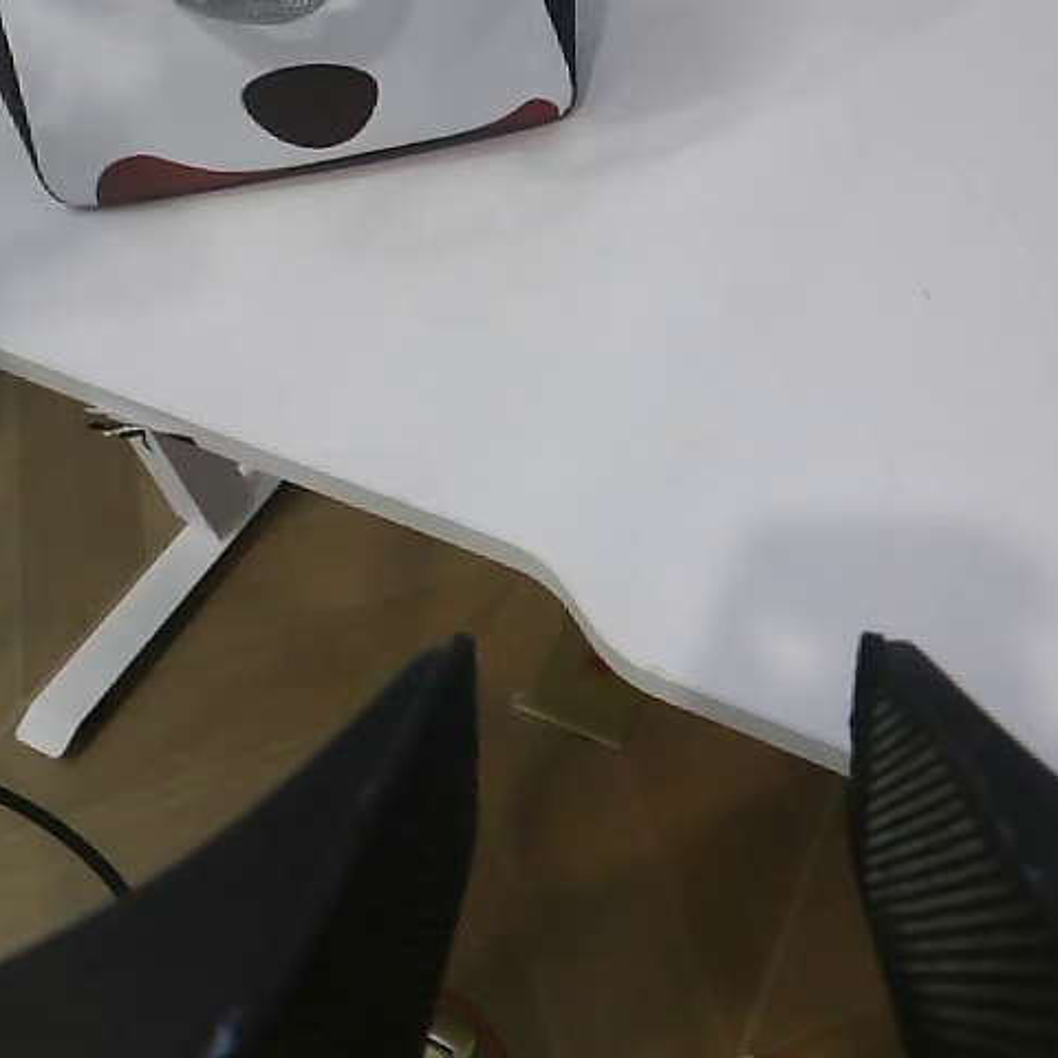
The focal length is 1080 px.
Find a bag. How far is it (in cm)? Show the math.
Pixel: (139, 100)
Edges: (5, 102), (571, 102)
Size in the image = 571 - 5 = 566 px
True size ≈ 23.5 cm
Depth = focal length * true size / size in the image = 1080 * 23.5 / 566 = 44.8 cm
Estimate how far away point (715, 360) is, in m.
0.418
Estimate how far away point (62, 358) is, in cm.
42.4
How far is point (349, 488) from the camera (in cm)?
39.0
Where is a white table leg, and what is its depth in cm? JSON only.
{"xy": [208, 490], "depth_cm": 122.3}
